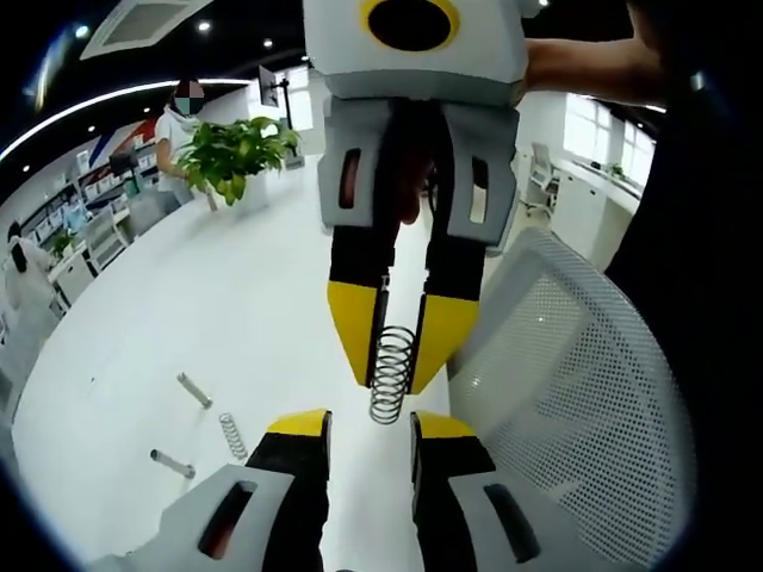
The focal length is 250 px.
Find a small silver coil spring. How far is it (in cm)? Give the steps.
Location: (390, 375)
Edge pixels: (373, 372), (409, 378)
Size in pixels = sqrt((409 - 373)**2 + (378 - 372)**2) = 36 px
Physical size ~ 1.6 cm
Distance from the camera = focal length * physical size / size in pixels = 250 * 1.6 / 36 = 11.1 cm
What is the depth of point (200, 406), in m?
0.22
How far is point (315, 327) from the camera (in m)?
0.32
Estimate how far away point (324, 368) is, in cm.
27.1
